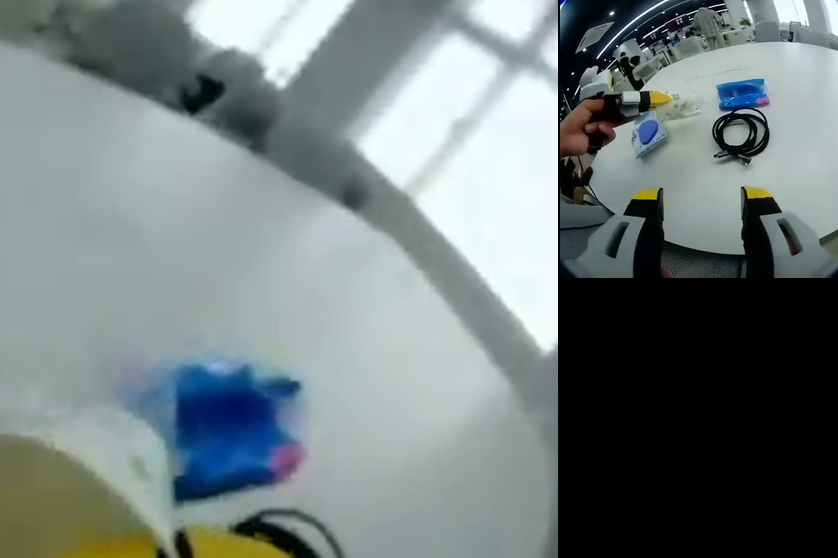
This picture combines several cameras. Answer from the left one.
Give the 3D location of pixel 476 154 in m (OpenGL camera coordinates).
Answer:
(1.087, 0.676, -2.320)

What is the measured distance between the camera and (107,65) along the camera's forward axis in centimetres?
192.6

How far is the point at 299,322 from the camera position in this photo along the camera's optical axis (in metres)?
0.570

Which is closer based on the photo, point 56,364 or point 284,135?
point 56,364

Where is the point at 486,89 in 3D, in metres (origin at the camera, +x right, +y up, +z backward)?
(1.202, 1.056, -2.310)

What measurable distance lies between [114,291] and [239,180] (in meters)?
0.621

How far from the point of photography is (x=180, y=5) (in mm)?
3887

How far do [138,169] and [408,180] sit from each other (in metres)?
2.169

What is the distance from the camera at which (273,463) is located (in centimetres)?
31.4

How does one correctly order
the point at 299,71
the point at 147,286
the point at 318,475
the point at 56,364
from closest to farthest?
1. the point at 56,364
2. the point at 318,475
3. the point at 147,286
4. the point at 299,71

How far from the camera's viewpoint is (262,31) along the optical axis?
10.861 ft

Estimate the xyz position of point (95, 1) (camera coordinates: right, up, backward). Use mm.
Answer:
(-1043, 1840, -2501)

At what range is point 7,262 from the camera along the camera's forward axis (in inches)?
11.46

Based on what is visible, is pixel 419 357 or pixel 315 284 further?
pixel 419 357

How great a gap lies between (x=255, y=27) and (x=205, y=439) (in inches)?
146.44

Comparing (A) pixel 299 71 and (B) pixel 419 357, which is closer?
(B) pixel 419 357

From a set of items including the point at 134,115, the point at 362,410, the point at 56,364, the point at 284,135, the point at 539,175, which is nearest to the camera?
the point at 56,364

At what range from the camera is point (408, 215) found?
250.7 centimetres

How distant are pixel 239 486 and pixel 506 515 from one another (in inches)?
21.90

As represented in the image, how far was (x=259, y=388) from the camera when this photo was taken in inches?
12.47

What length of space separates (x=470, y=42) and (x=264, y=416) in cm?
279.3

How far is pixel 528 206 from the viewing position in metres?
2.128

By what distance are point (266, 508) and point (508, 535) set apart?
0.502m
